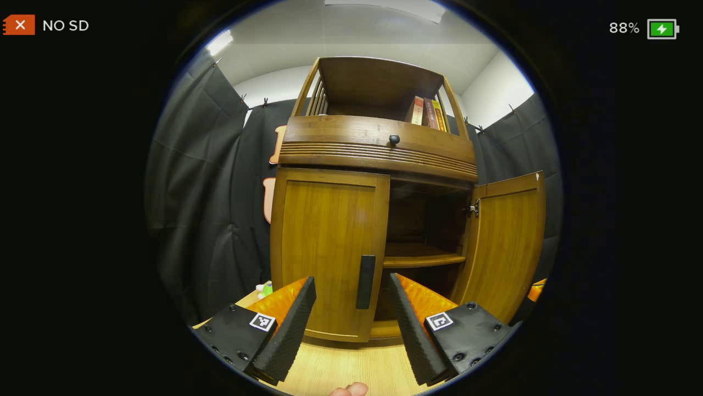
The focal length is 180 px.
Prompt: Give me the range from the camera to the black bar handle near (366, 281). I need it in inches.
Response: 14.0 inches

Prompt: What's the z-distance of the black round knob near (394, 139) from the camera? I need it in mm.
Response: 363 millimeters

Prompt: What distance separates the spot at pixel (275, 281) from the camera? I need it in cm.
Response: 36.9 centimeters

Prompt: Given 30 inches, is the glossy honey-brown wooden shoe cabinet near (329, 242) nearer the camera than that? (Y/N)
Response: Y

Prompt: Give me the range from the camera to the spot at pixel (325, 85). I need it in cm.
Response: 65.2 centimeters

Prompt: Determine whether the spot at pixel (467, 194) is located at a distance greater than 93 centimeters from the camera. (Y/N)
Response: N

